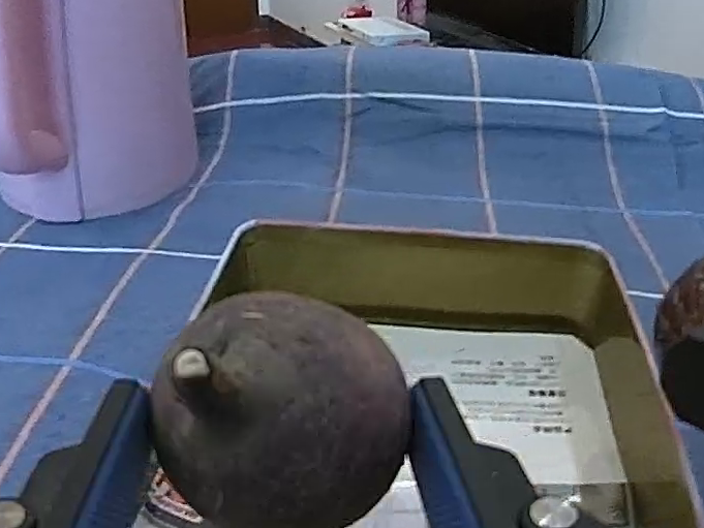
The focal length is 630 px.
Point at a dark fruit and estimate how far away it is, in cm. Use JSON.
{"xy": [280, 416], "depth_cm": 9.6}
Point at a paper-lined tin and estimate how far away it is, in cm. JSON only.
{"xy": [607, 284], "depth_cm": 21.3}
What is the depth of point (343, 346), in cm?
10.4
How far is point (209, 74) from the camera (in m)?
0.46
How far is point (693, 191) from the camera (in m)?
0.35
